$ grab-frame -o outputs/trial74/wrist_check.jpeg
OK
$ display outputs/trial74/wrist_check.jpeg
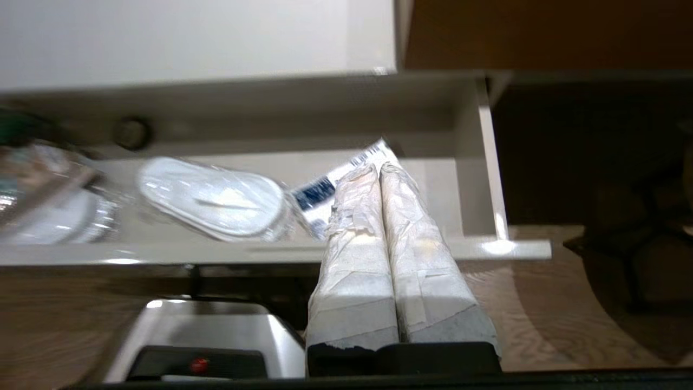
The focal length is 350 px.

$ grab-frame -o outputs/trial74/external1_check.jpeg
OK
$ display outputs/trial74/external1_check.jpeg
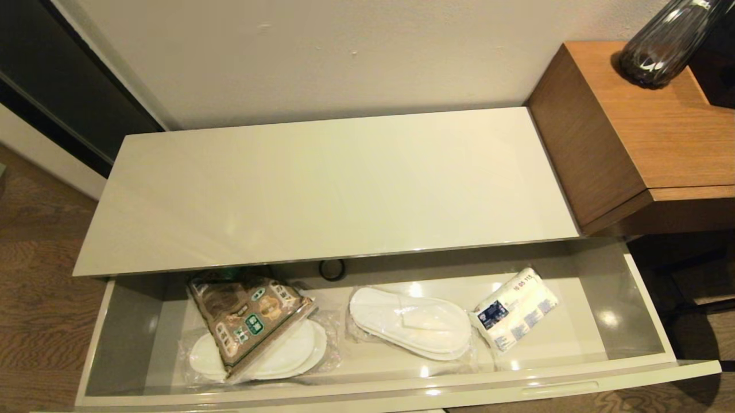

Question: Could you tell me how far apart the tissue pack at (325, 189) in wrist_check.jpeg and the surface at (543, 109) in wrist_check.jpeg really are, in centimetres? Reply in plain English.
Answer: Straight line: 87.1 cm.

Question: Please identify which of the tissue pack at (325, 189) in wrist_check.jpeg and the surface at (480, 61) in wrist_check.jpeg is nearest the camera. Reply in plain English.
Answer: The surface at (480, 61) in wrist_check.jpeg, by the look of it.

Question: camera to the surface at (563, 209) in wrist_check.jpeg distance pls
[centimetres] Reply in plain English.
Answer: It's roughly 100.8 cm from the lens.

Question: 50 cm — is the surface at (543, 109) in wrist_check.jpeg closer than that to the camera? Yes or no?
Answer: No

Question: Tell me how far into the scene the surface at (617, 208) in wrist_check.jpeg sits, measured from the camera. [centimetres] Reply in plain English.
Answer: The surface at (617, 208) in wrist_check.jpeg sits about 100.3 cm away.

